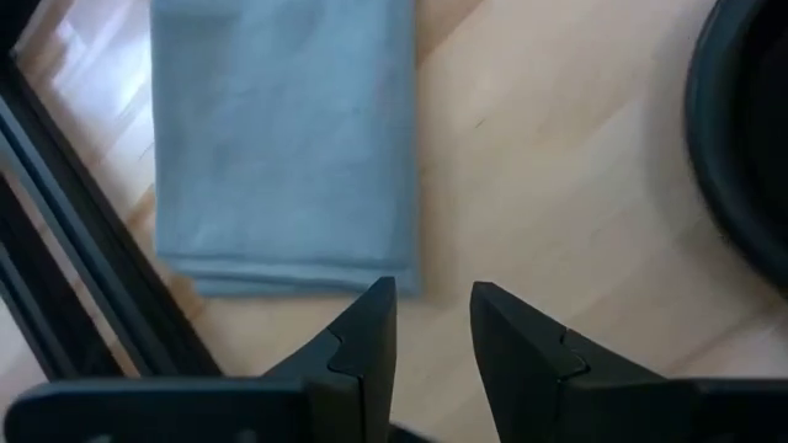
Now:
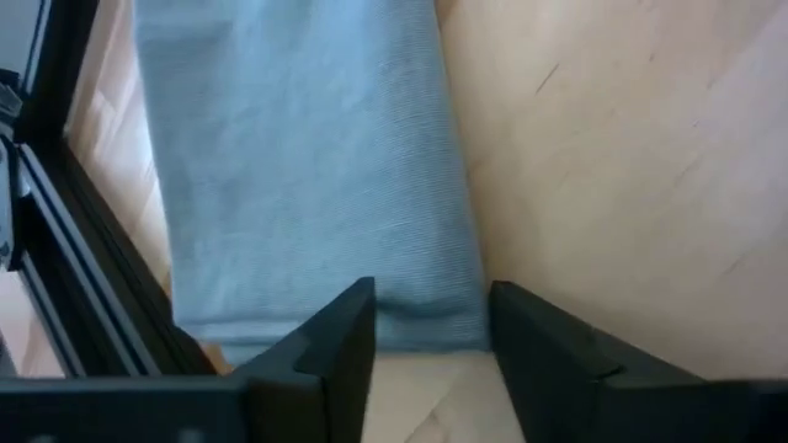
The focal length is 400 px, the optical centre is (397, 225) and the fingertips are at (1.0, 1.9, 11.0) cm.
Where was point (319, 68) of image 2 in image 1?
[318, 73]
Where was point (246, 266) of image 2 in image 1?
[229, 217]
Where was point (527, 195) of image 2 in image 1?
[454, 196]
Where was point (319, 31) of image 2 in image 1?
[324, 44]
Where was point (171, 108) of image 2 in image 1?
[176, 73]
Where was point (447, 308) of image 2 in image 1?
[391, 263]
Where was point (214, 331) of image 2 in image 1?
[192, 265]
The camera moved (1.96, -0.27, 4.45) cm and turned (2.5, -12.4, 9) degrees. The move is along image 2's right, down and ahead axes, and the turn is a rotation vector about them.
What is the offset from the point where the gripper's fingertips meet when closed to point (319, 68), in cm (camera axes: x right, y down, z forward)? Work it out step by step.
In image 1: (318, 73)
Lens distortion: small
Corrected for the turn = (318, 73) rotated by (-2.5, 12.4, -9) degrees = (385, 103)
Parallax in x = 385 − 319 = 66 px
Pixels from centre = 385 − 397 = -12 px
Depth = (focal length × move right − pixels from centre × move ahead) / parallax = (400 × 1.96 − (-12) × 4.45) / 66 = (784 − (-53.4)) / 66 = 837.4 / 66 = 12.7 cm
Right of the camera = (x − centre x) × depth / focal length = (319 − 397) × 12.7 / 400 = -2.5 cm
Down from the camera = (y − centre y) × depth / focal length = (68 − 225) × 12.7 / 400 = -5.0 cm
Offset = (right, down, depth) − fingertips = (-2.5, -5.0, 12.7) − (1.0, 1.9, 11.0) = (-3.5, -6.9, 1.7) cm
Is that point where the fingertips would close? no
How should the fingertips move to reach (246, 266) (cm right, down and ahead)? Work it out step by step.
In image 1: (229, 217)
Lens distortion: small
Corrected for the turn = (229, 217) rotated by (-2.5, 12.4, -9) degrees = (325, 253)
Parallax in x = 325 − 246 = 79 px
Pixels from centre = 325 − 397 = -72 px
Depth = (focal length × move right − pixels from centre × move ahead) / parallax = (400 × 1.96 − (-72) × 4.45) / 79 = (784 − (-320.4)) / 79 = 1104.4 / 79 = 14.0 cm
Right of the camera = (x − centre x) × depth / focal length = (246 − 397) × 14.0 / 400 = -5.3 cm
Down from the camera = (y − centre y) × depth / focal length = (266 − 225) × 14.0 / 400 = 1.4 cm
Offset = (right, down, depth) − fingertips = (-5.3, 1.4, 14.0) − (1.0, 1.9, 11.0) = (-6.3, -0.5, 3.0) cm
Is that point where the fingertips would close? no
